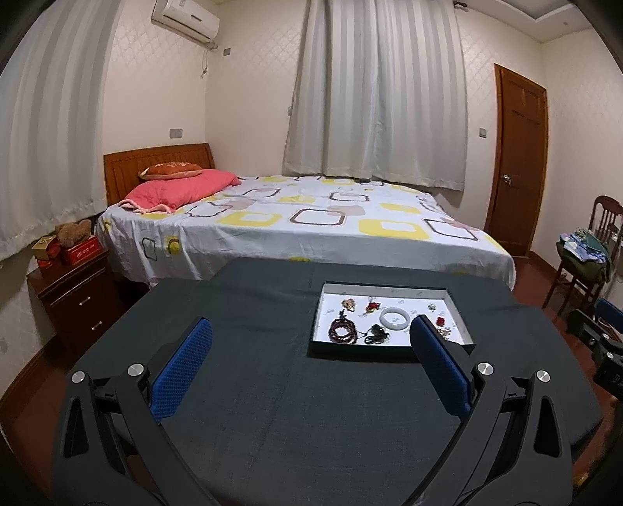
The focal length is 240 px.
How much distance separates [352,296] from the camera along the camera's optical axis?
1.930 feet

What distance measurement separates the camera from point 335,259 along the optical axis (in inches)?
31.67

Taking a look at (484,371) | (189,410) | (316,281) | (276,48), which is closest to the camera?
(484,371)

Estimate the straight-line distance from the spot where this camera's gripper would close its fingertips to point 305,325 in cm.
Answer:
37.8

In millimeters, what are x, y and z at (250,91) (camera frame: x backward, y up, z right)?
(-1896, 1555, -600)

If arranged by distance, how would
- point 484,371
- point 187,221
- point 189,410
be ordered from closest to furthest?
point 484,371 < point 189,410 < point 187,221

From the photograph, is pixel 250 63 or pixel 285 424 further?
pixel 250 63

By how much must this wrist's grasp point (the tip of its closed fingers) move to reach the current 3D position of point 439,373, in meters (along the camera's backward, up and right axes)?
(0.056, -0.012, 0.049)

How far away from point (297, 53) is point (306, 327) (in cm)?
235.8

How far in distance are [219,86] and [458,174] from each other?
2488mm

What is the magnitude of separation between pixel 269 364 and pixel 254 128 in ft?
7.250

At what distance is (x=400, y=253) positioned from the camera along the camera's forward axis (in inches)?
30.09

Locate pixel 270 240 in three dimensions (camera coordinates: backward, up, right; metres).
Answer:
(-0.840, 0.041, -0.147)

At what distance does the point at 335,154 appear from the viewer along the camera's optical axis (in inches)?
76.76

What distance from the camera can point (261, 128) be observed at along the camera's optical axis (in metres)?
2.039

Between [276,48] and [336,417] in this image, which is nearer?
[336,417]

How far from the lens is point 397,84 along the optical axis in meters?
1.598

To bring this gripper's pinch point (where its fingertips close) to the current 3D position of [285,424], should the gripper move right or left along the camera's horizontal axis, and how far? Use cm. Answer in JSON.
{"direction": "left", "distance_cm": 3.9}

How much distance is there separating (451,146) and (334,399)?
2.190 m

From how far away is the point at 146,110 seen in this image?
50.01 inches

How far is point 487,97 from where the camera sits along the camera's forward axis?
148.9 centimetres

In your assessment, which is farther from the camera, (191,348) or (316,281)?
(316,281)

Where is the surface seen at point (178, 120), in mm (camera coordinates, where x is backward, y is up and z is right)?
(-1665, 1172, -1195)

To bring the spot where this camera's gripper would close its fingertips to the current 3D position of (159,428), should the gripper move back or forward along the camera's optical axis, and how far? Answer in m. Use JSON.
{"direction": "back", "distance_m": 0.090}

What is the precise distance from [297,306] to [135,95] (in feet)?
6.123

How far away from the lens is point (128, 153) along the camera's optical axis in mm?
1173

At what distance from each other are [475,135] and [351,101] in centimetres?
122.6
